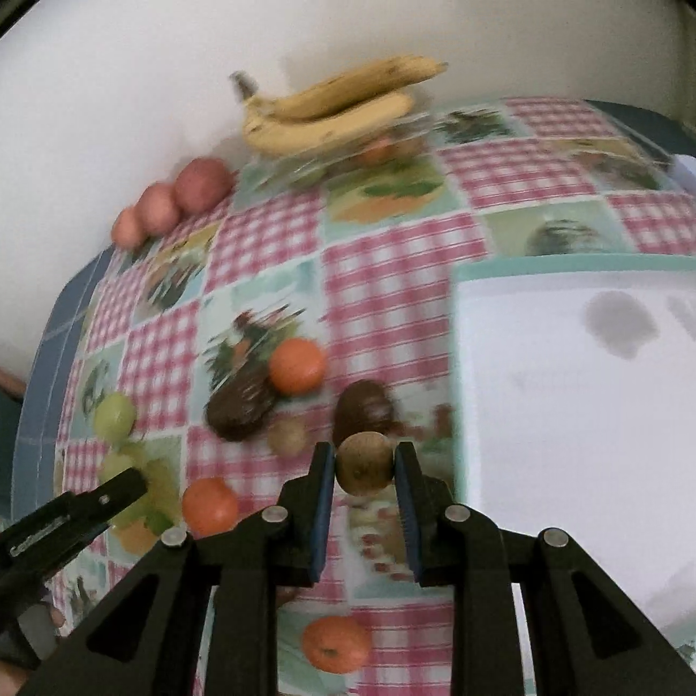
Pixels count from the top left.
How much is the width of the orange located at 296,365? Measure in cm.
About 3.5 centimeters.
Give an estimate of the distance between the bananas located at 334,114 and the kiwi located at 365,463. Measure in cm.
About 32.6 centimeters.
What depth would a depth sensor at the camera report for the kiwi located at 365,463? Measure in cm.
About 11.3 centimeters.
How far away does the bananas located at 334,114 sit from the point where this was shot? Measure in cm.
About 26.0 centimeters.
